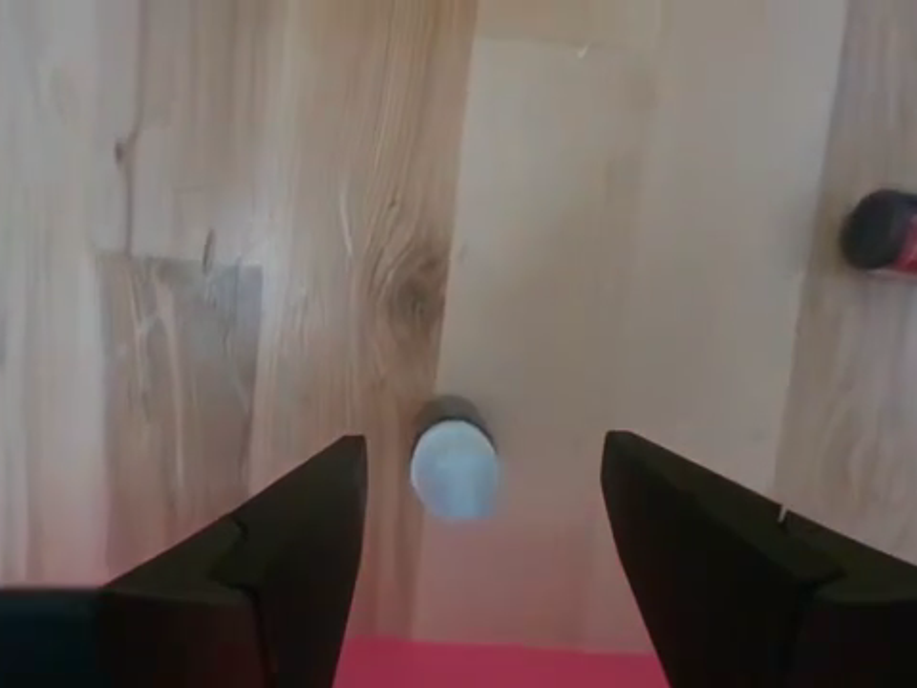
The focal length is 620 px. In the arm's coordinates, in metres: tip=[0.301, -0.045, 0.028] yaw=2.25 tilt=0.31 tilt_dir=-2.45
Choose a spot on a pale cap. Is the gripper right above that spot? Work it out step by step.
Pale cap: pixel (451, 459)
Where the gripper would land: (487, 445)
Gap right in the image ≈ -0.007 m
Gap up in the image ≈ -0.002 m
Image right, in the arm's axes = (cos(yaw), sin(yaw)) = (cos(2.25), sin(2.25)) = (-0.628, 0.778)
Image up, in the arm's axes = (-sin(yaw), cos(yaw)) = (-0.778, -0.628)
Move = gap right × image right + gap up × image up = -0.007 × (-0.628, 0.778) + (-0.002) × (-0.778, -0.628) = (0.006, -0.004) m
Target = tip + move = (0.301, -0.045) + (0.006, -0.004) = (0.307, -0.049) m
Length of the move = √(0.006² + (-0.004)²) = 0.007 m
Lined up (within 0.02 m)? 0.007 < 0.02, so yes
